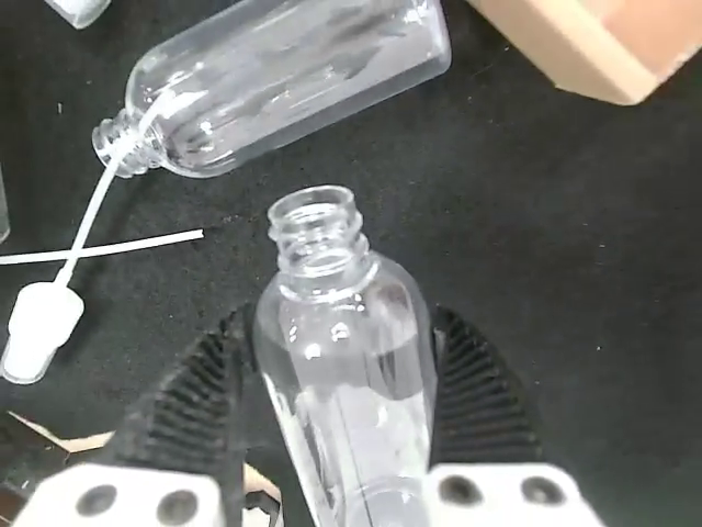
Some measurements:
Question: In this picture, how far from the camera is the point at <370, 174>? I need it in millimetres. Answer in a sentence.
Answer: The picture puts the point at <370, 174> at a depth of 187 mm.

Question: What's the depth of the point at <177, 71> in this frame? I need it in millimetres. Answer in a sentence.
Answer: In camera coordinates, the point at <177, 71> has a depth of 162 mm.

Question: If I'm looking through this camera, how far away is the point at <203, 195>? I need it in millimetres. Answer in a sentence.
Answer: The point at <203, 195> appears at a camera distance of 192 mm.

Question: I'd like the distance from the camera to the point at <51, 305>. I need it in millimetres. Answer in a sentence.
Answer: The point at <51, 305> has a depth from the camera of 203 mm.

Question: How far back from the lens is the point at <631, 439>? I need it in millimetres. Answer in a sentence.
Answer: The point at <631, 439> lies at roughly 236 mm from the camera.

